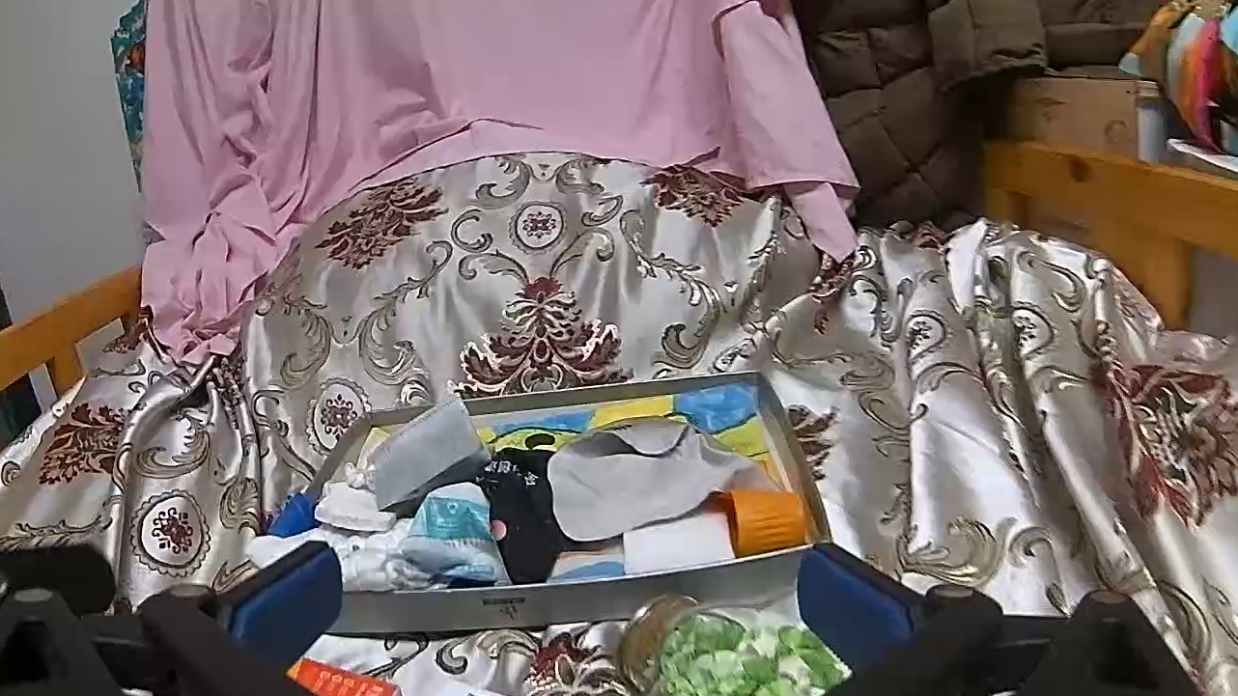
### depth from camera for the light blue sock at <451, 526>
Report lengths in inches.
Close to 16.0 inches.

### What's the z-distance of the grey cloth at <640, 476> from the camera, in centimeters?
It's 43.0 centimeters away.

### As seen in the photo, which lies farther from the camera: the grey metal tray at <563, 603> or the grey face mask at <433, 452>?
I'd go with the grey face mask.

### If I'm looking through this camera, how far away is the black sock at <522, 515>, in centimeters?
Depth: 40.1 centimeters.

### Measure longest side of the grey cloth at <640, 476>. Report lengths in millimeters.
Probably 115 millimeters.

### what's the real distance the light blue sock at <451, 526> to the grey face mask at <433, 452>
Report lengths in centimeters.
Around 5.9 centimeters.

